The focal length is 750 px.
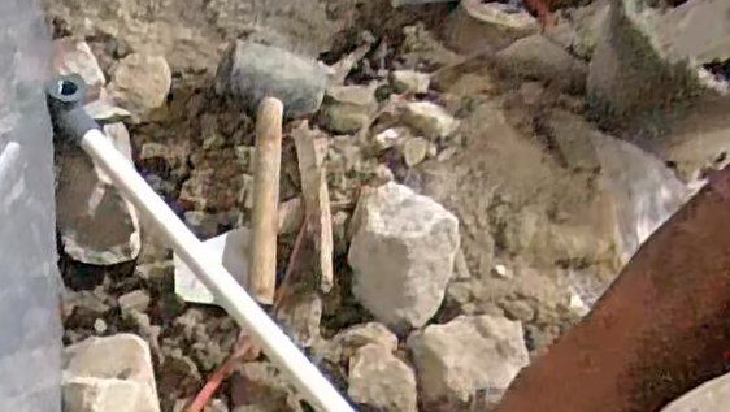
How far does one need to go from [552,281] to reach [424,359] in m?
0.165

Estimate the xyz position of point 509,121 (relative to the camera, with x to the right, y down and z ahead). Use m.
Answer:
(0.148, -0.088, 0.793)

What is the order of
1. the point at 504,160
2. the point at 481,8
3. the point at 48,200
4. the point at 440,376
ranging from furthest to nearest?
the point at 481,8, the point at 504,160, the point at 48,200, the point at 440,376

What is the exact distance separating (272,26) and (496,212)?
0.349 meters

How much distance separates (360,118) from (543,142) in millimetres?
189

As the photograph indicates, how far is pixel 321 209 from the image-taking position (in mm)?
709

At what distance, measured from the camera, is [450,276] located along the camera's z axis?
2.331ft

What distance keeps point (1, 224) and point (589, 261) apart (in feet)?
1.819

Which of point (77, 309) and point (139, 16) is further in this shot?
point (139, 16)

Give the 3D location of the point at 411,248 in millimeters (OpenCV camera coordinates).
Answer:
(38, 36, 653)

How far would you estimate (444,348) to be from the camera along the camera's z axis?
638 millimetres

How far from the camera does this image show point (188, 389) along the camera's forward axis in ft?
2.212

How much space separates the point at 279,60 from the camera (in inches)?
31.24

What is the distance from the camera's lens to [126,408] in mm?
529

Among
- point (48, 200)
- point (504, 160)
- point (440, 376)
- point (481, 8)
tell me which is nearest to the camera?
point (440, 376)

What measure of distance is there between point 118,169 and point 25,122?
100mm

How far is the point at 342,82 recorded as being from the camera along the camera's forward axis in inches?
34.20

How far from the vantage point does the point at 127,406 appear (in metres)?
0.530

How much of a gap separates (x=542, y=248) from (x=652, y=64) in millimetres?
231

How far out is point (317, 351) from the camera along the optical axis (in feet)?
2.197

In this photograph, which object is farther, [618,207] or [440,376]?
[618,207]

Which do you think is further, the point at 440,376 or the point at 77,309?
the point at 77,309

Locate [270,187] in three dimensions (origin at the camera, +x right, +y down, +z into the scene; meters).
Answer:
(-0.096, -0.019, 0.756)
